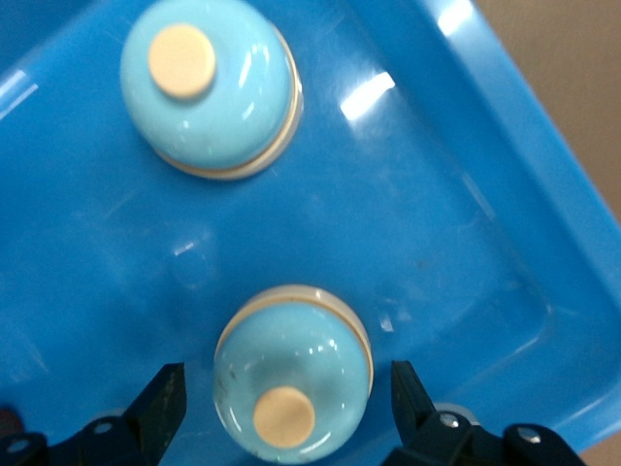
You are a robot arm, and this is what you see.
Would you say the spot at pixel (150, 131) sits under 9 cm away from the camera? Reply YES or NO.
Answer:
NO
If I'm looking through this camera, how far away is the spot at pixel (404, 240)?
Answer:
15.4 cm
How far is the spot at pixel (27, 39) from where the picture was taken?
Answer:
14.7 cm
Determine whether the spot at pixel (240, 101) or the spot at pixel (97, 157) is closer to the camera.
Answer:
The spot at pixel (240, 101)
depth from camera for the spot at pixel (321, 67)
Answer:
14.9 cm
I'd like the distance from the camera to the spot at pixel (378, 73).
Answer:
14.8 cm
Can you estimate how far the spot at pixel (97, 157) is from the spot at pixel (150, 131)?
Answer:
4.8 cm
